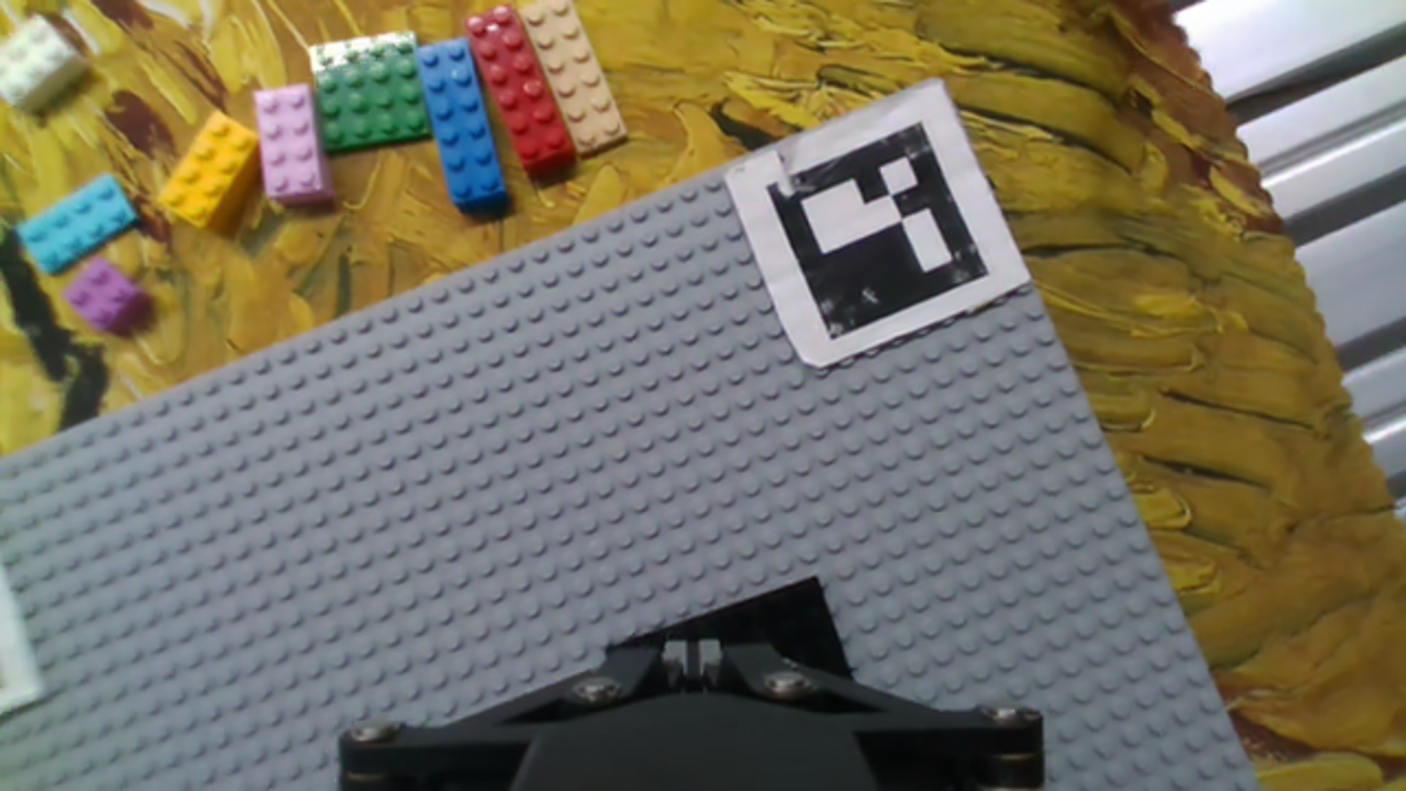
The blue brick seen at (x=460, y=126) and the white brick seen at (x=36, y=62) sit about 12.6 centimeters from each other.
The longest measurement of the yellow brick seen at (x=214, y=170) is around 3.2 centimeters.
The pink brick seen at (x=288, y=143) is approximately 1.7 centimeters in width.
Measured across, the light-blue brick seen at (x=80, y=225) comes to 1.9 centimeters.
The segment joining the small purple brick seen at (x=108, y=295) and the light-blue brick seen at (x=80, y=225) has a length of 2.7 centimeters.
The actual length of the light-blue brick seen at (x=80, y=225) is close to 3.3 centimeters.
